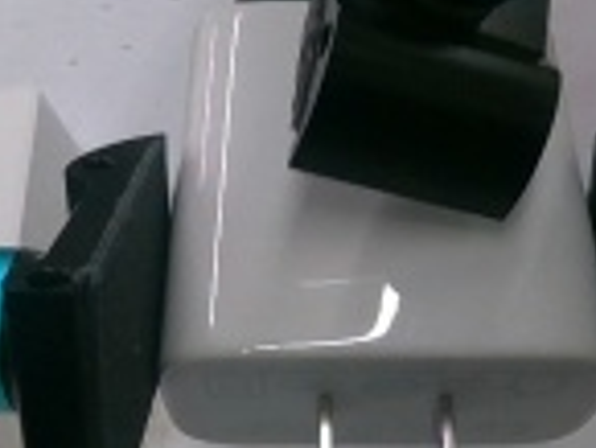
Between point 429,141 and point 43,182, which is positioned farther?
point 43,182

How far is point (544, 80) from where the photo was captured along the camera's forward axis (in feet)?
0.317

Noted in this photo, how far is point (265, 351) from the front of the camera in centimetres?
8.0

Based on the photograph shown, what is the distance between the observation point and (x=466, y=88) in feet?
0.328

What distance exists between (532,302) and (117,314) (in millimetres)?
38

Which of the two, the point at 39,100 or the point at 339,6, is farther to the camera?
the point at 39,100

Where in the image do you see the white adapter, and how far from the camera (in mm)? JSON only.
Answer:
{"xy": [334, 277], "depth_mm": 84}

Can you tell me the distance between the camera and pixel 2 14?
1.108 feet

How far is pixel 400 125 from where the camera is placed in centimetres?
9.9

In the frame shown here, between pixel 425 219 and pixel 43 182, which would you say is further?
pixel 43 182

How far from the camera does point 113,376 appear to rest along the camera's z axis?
2.91 inches

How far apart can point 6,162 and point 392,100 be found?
16.1cm

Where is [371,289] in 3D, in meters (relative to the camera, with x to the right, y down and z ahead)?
(0.007, 0.006, 0.083)

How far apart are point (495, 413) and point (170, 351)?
3.2 cm

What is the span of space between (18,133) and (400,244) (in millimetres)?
178

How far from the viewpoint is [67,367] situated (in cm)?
7.0

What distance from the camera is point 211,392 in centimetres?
8.4

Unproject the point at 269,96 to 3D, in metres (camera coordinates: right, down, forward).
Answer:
(-0.003, -0.014, 0.099)
